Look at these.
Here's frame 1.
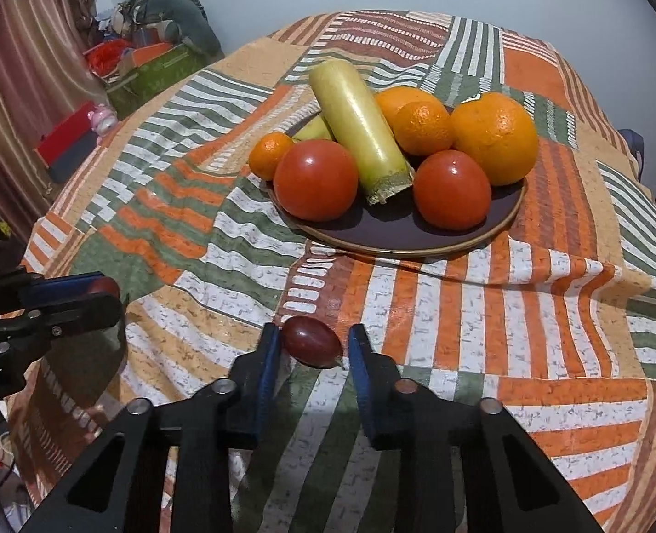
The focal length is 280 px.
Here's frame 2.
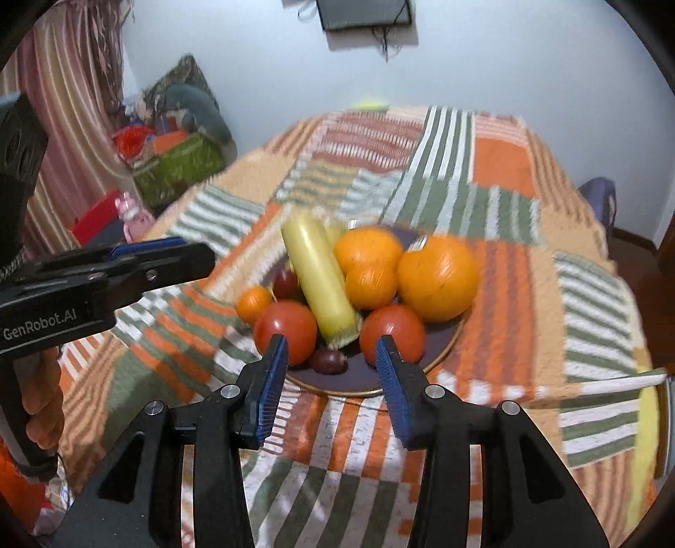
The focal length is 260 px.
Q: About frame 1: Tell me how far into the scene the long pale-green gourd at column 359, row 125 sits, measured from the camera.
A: 16.0 cm
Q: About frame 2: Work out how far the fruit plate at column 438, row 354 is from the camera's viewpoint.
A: 17.0 cm
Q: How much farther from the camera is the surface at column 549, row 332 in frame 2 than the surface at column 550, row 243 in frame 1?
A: 2.4 cm
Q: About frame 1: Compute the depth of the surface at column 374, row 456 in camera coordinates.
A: 9.0 cm
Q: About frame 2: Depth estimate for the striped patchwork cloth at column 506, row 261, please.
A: 22.9 cm
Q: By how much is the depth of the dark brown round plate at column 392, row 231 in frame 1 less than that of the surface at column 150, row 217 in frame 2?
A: 65.0 cm
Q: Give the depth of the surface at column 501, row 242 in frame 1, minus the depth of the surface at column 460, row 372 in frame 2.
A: -2.5 cm
